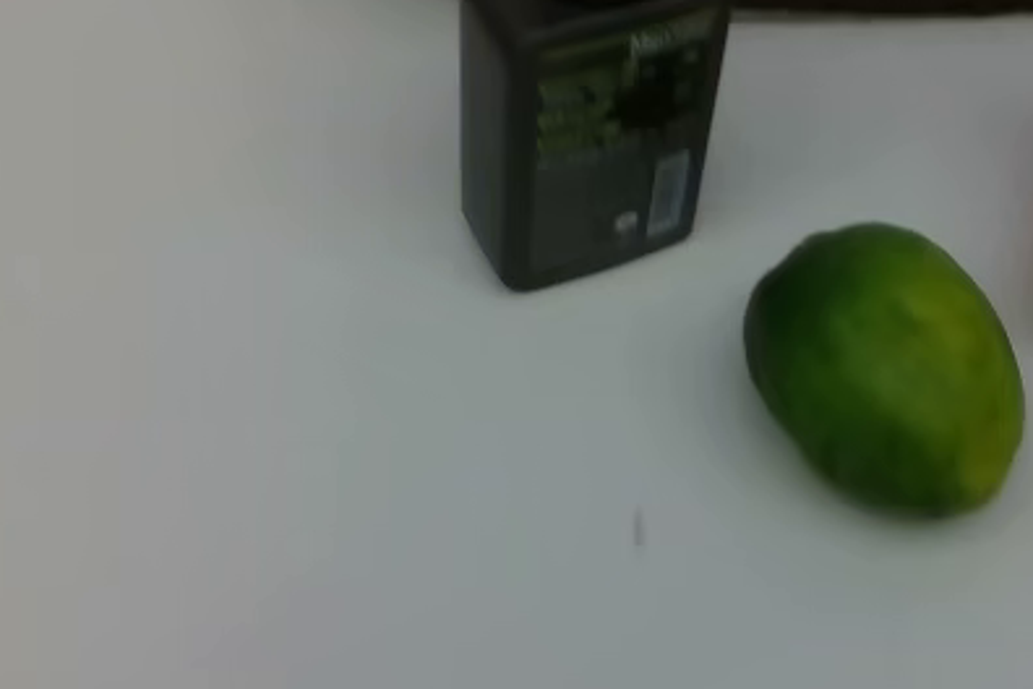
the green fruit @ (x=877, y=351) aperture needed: 6.9 centimeters
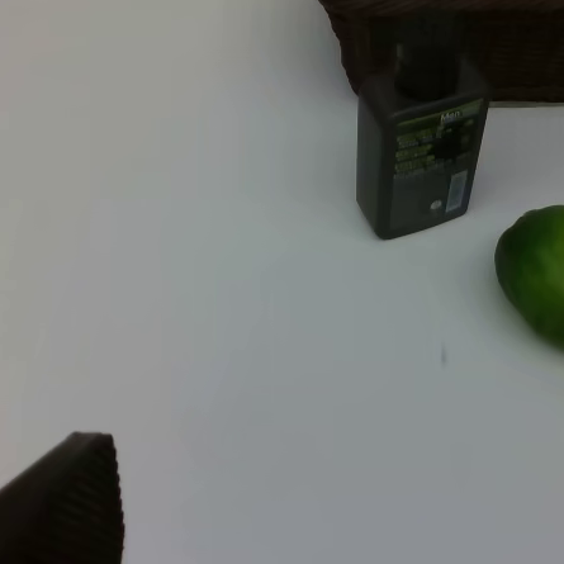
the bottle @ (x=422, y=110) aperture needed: 5.6 centimeters
